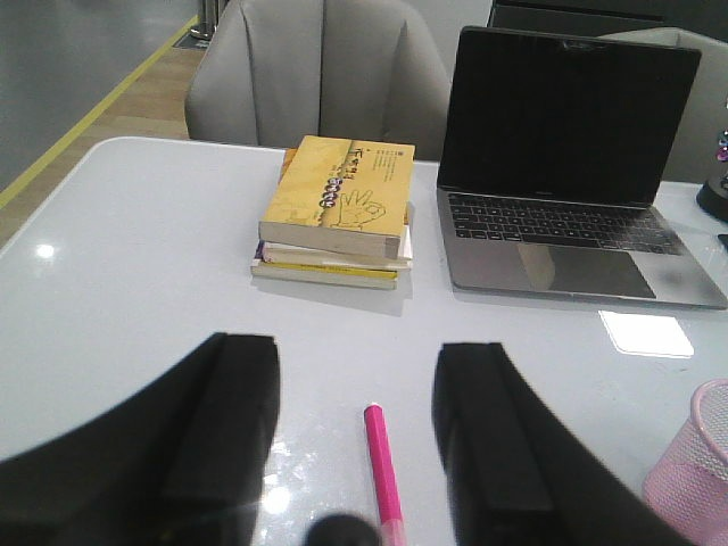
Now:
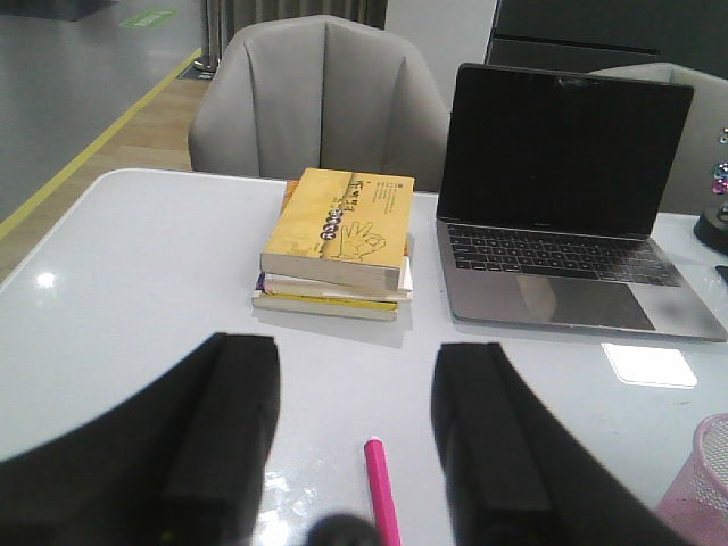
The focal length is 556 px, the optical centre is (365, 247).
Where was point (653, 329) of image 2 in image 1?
[654, 297]
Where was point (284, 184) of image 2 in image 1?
[283, 152]
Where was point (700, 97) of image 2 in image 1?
[706, 61]
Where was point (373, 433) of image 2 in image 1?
[373, 399]
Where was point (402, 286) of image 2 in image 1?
[402, 254]
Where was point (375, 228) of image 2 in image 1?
[375, 196]
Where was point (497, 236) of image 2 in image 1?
[498, 204]
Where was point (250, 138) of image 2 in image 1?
[248, 106]
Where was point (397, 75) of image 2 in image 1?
[398, 40]
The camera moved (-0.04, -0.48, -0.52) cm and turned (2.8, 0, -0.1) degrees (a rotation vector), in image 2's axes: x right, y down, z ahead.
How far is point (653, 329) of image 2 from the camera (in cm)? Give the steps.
Same point in image 1: (654, 297)
Lens distortion: small
Corrected for the turn = (654, 297) rotated by (-2.8, 0, 0.1) degrees = (656, 325)
Shift in y = 325 − 329 = -4 px, too small to triangulate
Estimated depth ≈ 60.8 cm
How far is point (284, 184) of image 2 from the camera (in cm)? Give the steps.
Same point in image 1: (283, 152)
Lens distortion: small
Corrected for the turn = (283, 152) rotated by (-2.8, 0, 0.1) degrees = (284, 180)
Shift in y = 180 − 184 = -4 px, too small to triangulate
Estimated depth ≈ 82.5 cm
